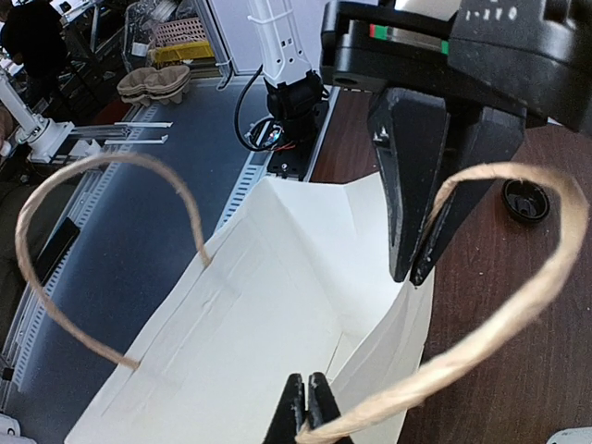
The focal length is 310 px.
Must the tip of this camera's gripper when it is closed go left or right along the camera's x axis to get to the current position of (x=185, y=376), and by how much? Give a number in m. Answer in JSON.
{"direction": "left", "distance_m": 0.080}

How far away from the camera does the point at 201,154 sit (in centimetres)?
60.2

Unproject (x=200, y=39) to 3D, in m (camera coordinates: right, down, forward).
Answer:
(-0.275, -0.495, 0.735)

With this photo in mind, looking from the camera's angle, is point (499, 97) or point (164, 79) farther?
point (164, 79)

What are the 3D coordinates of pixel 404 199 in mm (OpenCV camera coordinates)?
(37, -7, 108)

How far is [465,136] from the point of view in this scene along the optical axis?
10.2cm

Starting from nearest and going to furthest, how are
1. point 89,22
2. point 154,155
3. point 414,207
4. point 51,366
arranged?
point 414,207 < point 51,366 < point 154,155 < point 89,22

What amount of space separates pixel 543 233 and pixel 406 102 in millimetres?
473

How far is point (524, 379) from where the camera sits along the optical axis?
0.305 meters

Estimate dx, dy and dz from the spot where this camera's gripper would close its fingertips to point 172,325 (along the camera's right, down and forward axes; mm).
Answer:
(-86, 15, 95)

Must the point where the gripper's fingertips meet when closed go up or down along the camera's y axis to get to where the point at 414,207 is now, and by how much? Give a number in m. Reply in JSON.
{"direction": "up", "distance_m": 0.059}

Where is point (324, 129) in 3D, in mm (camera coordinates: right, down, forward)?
(45, -171, 582)

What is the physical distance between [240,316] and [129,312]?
1.106 ft

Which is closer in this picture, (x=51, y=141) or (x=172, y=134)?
(x=172, y=134)

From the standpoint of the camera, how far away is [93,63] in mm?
2465

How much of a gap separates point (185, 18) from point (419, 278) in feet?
2.985

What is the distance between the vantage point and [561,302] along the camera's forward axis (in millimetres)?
340

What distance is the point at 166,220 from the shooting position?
533 millimetres

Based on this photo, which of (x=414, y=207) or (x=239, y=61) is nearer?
(x=414, y=207)

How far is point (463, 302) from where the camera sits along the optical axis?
0.379m

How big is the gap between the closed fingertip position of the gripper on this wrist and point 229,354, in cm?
14.2

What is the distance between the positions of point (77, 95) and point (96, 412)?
3254mm

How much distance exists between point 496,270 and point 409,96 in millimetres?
404

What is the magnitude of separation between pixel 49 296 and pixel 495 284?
813mm

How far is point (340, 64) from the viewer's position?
0.091 meters

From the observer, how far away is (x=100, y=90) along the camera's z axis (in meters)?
2.433

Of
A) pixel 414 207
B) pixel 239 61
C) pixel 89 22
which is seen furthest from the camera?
pixel 89 22
